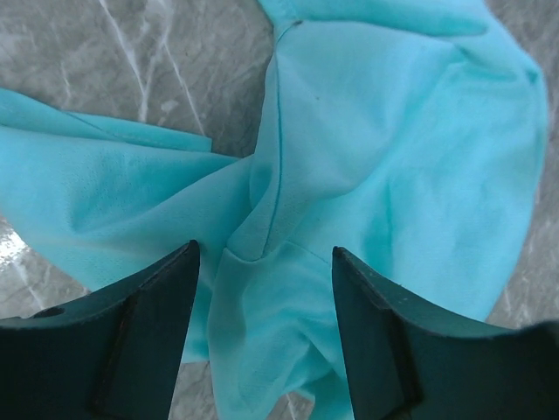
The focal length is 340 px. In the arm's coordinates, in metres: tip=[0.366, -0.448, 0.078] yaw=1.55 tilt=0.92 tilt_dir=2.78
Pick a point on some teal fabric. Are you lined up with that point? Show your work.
Teal fabric: pixel (398, 155)
Where the gripper would land if it went straight down: (264, 252)
Gap right in the image ≈ 0.091 m
Gap up in the image ≈ 0.050 m
Image right, in the arm's axes = (cos(yaw), sin(yaw)) = (cos(1.55), sin(1.55)) = (0.021, 1.000)
Image up, in the arm's axes = (-sin(yaw), cos(yaw)) = (-1.000, 0.021)
Move = gap right × image right + gap up × image up = 0.091 × (0.021, 1.000) + 0.050 × (-1.000, 0.021) = (-0.048, 0.092) m
New position = tip + move = (0.366, -0.448) + (-0.048, 0.092) = (0.318, -0.356) m
Length of the move = √((-0.048)² + 0.092²) = 0.104 m
Lined up (within 0.02 m)? 0.104 ≥ 0.02, so no
